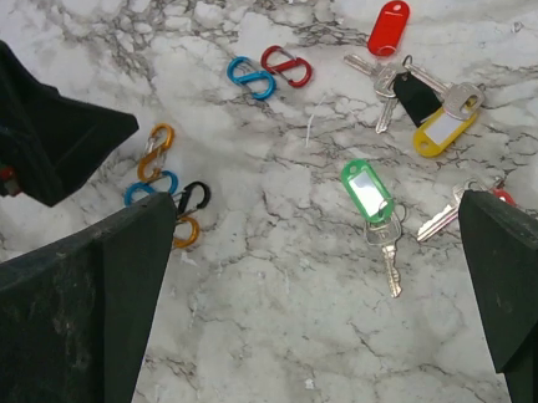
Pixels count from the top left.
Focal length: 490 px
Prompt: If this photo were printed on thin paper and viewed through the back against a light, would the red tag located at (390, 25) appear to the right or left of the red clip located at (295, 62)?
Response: left

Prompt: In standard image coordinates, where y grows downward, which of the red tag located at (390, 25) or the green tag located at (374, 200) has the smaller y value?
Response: the red tag

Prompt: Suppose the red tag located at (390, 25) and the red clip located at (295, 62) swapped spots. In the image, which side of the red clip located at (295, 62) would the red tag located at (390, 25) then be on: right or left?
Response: left

